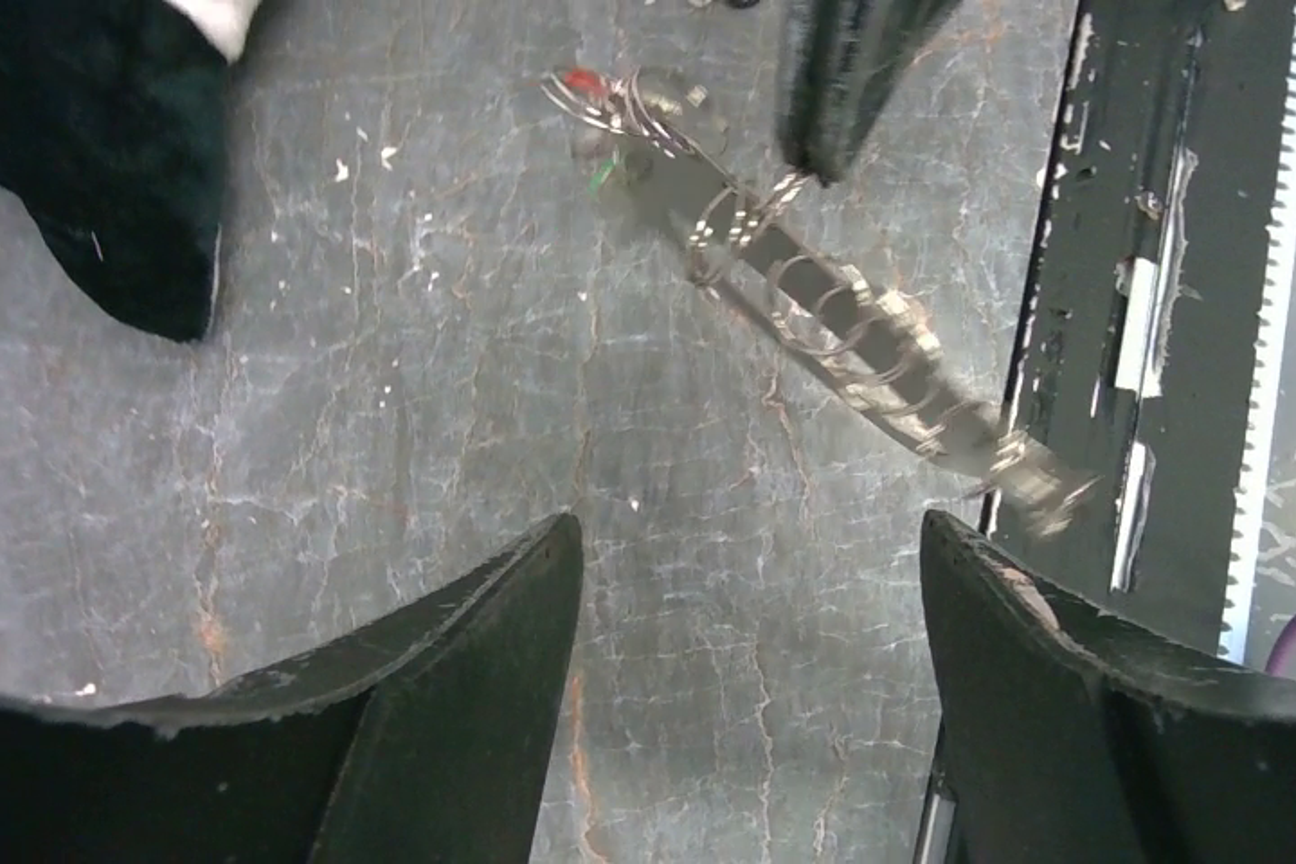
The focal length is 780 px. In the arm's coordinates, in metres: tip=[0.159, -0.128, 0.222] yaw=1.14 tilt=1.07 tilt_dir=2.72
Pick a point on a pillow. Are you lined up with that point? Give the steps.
Pillow: at (101, 67)
Where the gripper would land if lowered vertically: (760, 563)
Offset right in the picture ≈ -0.259 m
Offset up in the picture ≈ 0.192 m
Picture right, in the arm's axes = (cos(yaw), sin(yaw)) = (cos(1.14), sin(1.14)) = (0.418, 0.909)
Picture up, in the arm's axes = (-sin(yaw), cos(yaw)) = (-0.909, 0.418)
Move = offset right × picture right + offset up × picture up = -0.259 × (0.418, 0.909) + 0.192 × (-0.909, 0.418) = (-0.283, -0.155) m
New position = tip + move = (0.159, -0.128) + (-0.283, -0.155) = (-0.124, -0.283) m
Length of the move = √((-0.283)² + (-0.155)²) = 0.323 m
Lined up (within 0.02 m)? 0.323 ≥ 0.02, so no
